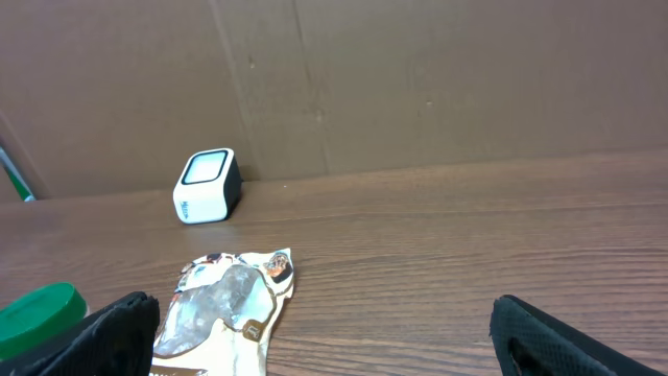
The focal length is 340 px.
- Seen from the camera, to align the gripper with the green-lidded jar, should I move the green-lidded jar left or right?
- right
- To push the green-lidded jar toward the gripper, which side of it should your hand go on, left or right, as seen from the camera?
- left
